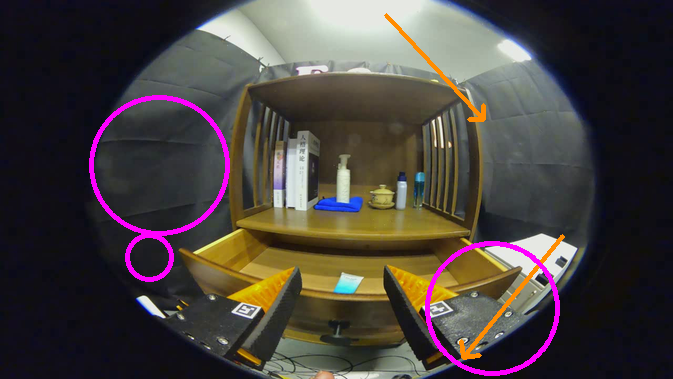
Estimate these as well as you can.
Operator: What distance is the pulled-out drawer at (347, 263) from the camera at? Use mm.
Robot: 392
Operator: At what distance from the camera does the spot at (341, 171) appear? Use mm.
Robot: 546
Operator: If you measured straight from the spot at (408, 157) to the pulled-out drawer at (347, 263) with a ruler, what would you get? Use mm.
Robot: 501
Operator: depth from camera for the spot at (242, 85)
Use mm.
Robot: 812
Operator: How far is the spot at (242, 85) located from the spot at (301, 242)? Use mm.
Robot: 1252
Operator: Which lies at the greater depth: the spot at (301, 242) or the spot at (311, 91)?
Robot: spot at (301, 242)
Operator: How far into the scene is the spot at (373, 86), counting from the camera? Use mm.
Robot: 321
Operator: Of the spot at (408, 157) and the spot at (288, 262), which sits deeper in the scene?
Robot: spot at (408, 157)
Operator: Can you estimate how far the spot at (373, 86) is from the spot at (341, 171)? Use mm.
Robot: 314
